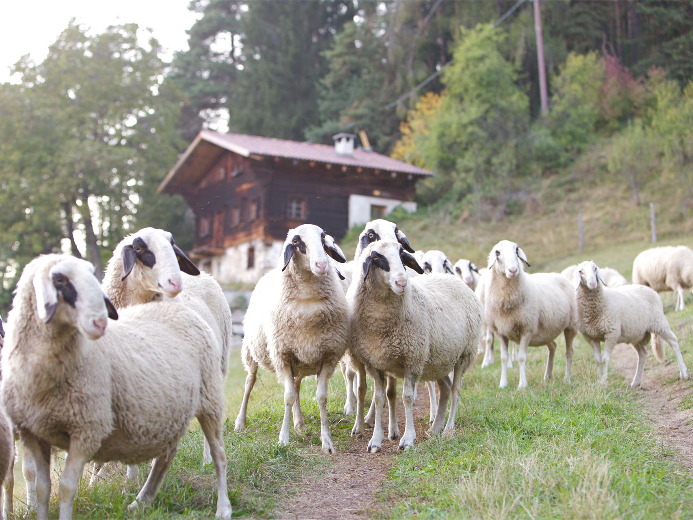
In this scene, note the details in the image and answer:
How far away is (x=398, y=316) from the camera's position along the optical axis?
23.3 ft

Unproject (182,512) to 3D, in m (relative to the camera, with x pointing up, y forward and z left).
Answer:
(-1.75, 5.01, 1.14)

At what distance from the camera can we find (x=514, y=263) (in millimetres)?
10226

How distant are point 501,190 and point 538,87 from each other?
13912 mm

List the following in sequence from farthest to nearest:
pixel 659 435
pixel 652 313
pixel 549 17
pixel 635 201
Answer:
pixel 549 17, pixel 635 201, pixel 652 313, pixel 659 435

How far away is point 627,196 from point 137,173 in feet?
74.4

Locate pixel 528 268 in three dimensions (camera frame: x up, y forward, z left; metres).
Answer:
(-0.29, 23.66, -5.96)

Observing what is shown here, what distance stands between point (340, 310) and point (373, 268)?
1.76 feet

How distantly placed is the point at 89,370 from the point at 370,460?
3039mm

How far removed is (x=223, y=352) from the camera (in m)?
6.98

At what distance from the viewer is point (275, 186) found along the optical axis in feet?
103

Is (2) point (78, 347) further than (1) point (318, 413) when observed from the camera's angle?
No

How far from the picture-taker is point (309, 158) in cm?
3097

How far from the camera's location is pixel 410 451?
660 centimetres

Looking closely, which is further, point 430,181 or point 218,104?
point 218,104

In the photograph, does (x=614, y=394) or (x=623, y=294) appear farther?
(x=623, y=294)

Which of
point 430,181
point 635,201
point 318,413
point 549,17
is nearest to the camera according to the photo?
point 318,413

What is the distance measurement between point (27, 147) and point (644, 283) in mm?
27672

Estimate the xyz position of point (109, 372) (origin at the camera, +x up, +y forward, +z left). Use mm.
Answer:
(-708, 4513, 1488)

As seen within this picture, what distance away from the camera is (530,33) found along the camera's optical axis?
40698 millimetres

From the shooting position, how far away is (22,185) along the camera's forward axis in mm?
32752

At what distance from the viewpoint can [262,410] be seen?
837 centimetres

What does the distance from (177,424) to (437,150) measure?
3302 cm
